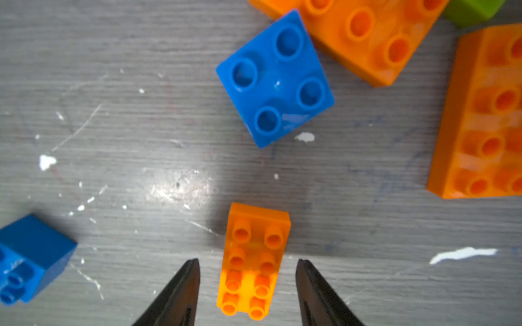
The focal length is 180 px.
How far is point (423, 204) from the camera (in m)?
0.092
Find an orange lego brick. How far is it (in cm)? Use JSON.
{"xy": [258, 228], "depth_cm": 8.5}
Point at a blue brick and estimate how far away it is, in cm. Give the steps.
Position in the image: (272, 78)
Edges: (233, 103), (317, 57)
Size in the image = √((317 - 233)² + (103 - 57)²) = 96 px
Real size ≈ 3.1 cm
Depth = focal length · real size / size in the image = 180 · 3.1 / 96 = 5.8 cm
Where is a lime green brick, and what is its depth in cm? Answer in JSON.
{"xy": [468, 12], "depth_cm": 6.4}
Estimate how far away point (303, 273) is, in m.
0.083
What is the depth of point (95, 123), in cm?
8.9
